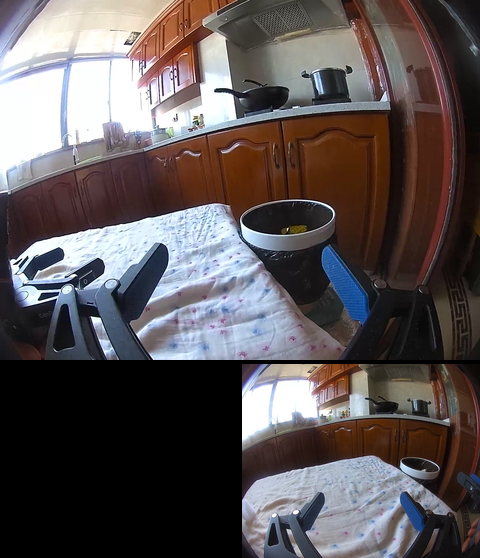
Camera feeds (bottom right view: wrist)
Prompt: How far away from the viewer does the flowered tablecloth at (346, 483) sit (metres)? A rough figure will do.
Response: 0.31

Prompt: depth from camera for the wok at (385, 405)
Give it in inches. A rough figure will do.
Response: 34

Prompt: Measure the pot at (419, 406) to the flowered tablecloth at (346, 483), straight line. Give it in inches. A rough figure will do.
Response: 41

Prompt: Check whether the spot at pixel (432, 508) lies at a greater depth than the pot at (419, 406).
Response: no

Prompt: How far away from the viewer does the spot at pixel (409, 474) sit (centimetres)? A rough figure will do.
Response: 34

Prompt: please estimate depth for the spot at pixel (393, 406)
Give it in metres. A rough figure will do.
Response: 0.86

